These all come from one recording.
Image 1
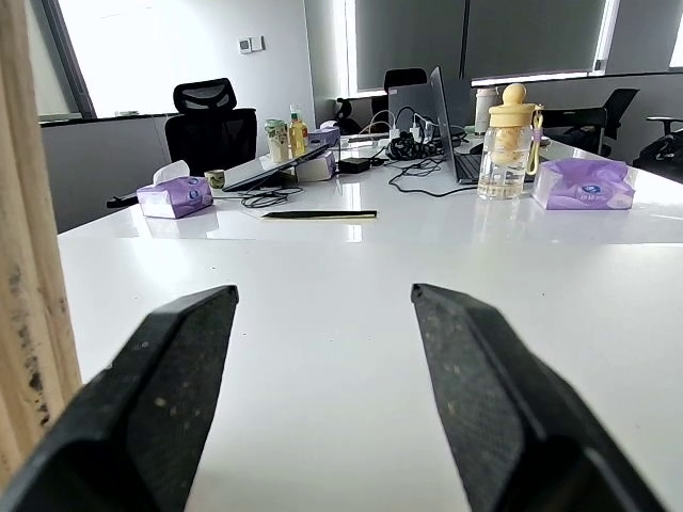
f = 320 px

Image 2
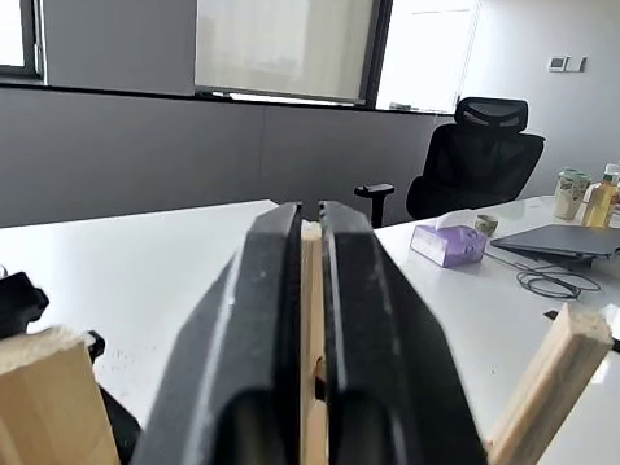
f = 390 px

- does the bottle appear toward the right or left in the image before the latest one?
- Right
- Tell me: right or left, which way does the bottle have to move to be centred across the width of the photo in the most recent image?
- Left
